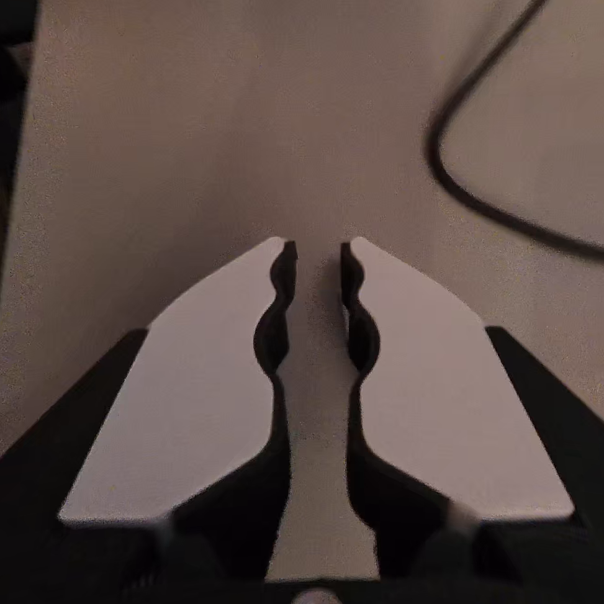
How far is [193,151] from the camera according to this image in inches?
9.08

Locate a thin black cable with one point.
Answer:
[478,204]

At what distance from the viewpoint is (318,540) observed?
0.597 feet

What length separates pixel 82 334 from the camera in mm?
217

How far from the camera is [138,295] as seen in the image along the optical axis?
21.7cm

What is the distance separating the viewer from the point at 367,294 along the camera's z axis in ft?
0.34
